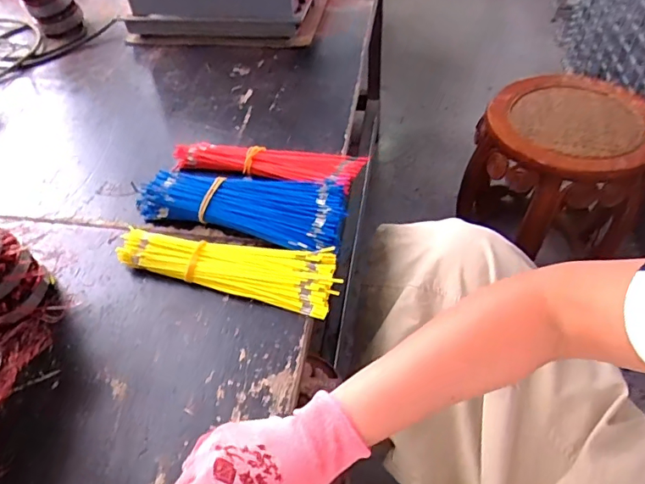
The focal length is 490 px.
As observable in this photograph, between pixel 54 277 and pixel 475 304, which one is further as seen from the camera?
pixel 54 277

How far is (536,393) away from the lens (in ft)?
1.472

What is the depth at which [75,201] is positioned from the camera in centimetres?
61.5

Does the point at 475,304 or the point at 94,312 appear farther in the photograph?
the point at 94,312

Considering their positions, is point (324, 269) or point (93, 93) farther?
point (93, 93)

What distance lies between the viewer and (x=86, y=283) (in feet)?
1.748

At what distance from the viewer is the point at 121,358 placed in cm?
47.2

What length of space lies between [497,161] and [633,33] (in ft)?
1.526

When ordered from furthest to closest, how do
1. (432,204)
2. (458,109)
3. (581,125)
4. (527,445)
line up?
(458,109)
(432,204)
(581,125)
(527,445)

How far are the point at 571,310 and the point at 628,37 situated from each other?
103.1 centimetres

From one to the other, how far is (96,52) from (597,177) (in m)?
0.911

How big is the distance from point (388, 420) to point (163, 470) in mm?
196

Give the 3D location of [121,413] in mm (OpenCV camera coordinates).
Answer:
(-183, 156, 435)

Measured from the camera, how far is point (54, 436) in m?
0.426

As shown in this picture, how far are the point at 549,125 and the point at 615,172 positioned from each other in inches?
5.79

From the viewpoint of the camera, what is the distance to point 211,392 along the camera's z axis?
0.439 m

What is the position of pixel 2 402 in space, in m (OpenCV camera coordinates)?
(-0.300, 0.150, 0.446)

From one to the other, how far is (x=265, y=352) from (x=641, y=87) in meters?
1.003

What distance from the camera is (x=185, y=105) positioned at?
2.488ft

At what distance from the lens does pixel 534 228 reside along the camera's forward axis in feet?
3.426

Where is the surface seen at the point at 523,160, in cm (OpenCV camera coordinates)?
(36.3, -14.7, 89.3)

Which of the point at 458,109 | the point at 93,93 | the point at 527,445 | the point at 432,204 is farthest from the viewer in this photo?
the point at 458,109

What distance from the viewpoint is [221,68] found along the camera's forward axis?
80.9 centimetres
